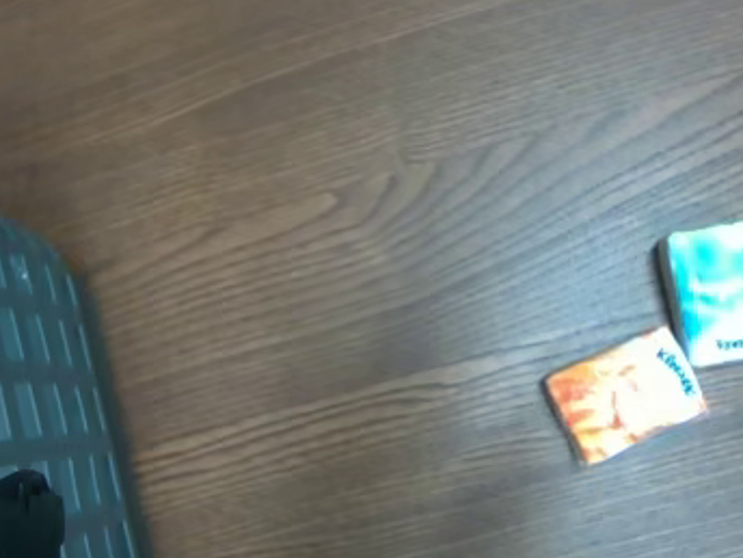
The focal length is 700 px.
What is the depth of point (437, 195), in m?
0.434
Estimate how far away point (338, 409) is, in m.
0.418
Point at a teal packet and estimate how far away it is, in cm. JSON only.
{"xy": [728, 329], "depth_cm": 37.5}
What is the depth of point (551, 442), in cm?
40.4
